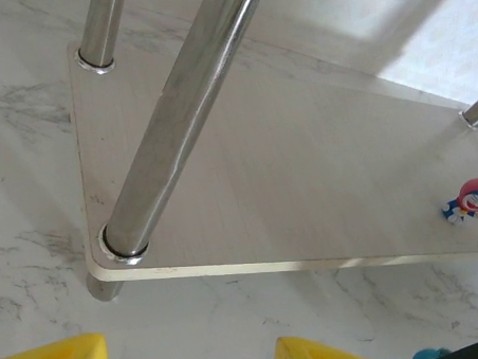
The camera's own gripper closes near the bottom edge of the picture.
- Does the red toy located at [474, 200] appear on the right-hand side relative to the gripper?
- yes
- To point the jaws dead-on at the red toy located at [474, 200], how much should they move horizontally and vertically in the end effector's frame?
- 24.0 cm to the right; 8.1 cm down
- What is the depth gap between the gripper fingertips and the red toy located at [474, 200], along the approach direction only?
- 25.5 cm
